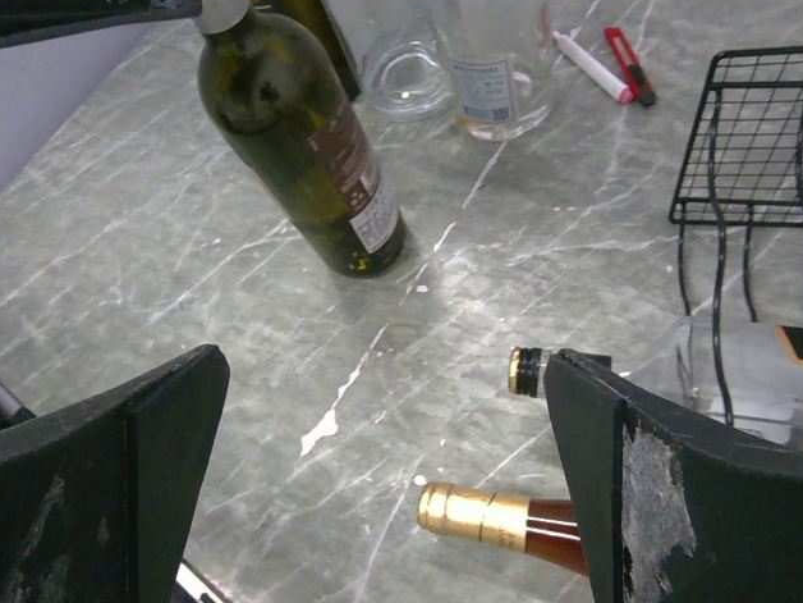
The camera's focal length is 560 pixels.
Before the grasp: does the gold cap at (x=473, y=514) fit within a 6 cm grip aperture? True or false?
Answer: true
What is the true 3D distance from the gold cap at (x=473, y=514) to the bottle at (x=274, y=100)? A rough figure will do.
Answer: 25 cm
Length of the gold cap at (x=473, y=514)? A rough figure will do.
Answer: 6 cm
What's the distance to the bottle at (x=274, y=100) from the camera position? A rough figure will do.
Answer: 29 cm
Estimate depth: the gold cap at (x=473, y=514). A rough figure will do.
Answer: 30 cm
